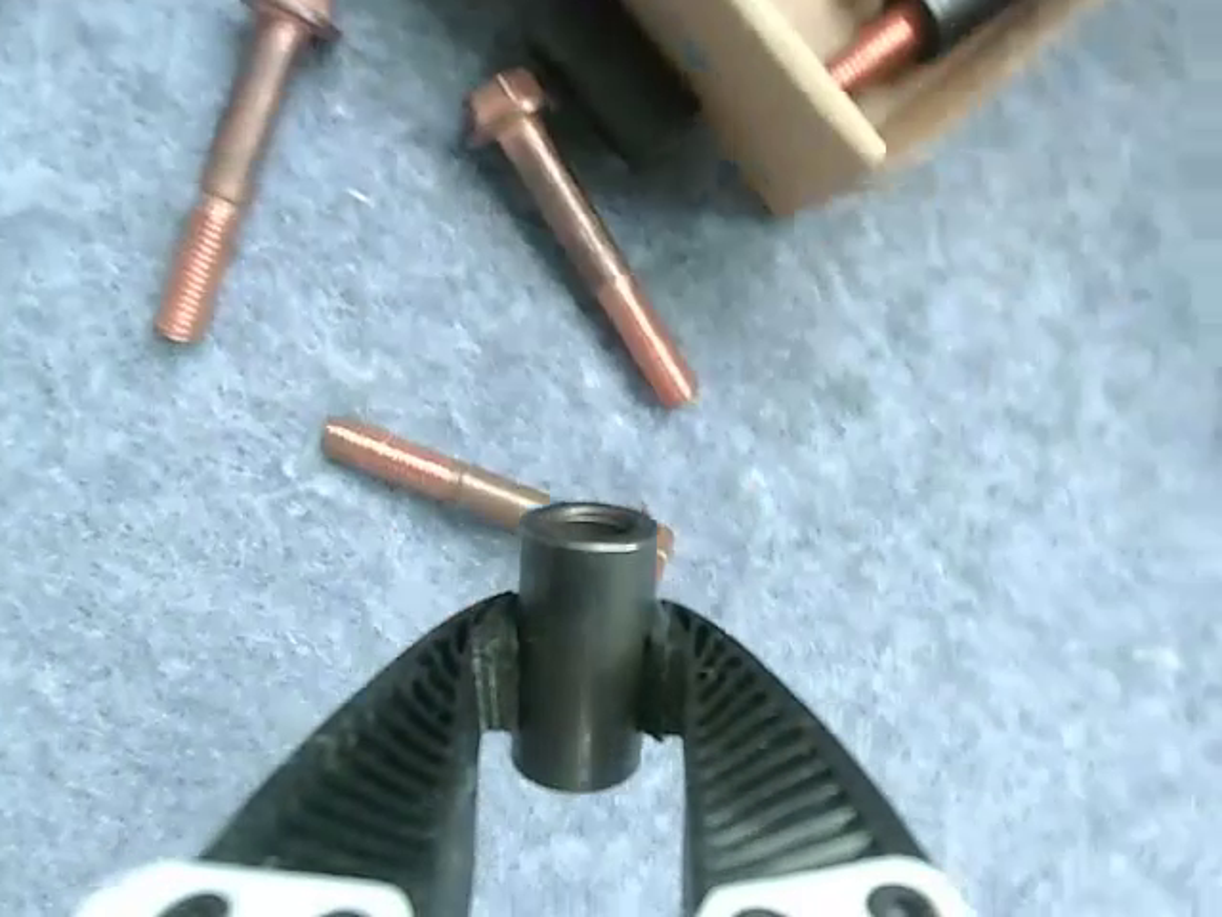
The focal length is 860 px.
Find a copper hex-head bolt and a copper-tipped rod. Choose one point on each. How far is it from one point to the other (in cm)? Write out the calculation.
Copper hex-head bolt: at (506, 106), depth ≈ 16.1 cm
Copper-tipped rod: at (354, 444), depth ≈ 17.4 cm
Difference in the image plane ≈ 7.1 cm
Depth difference = 17.4 - 16.1 = 1.3 cm
Straight-line distance = sqrt(difference in the image plane^2 + depth difference^2) = sqrt(7.1^2 + 1.3^2) = 7.2 cm
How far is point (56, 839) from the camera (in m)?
0.182
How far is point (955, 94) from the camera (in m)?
0.148
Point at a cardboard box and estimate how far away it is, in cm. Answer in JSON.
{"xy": [804, 142], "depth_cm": 14.5}
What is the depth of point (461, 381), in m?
0.180
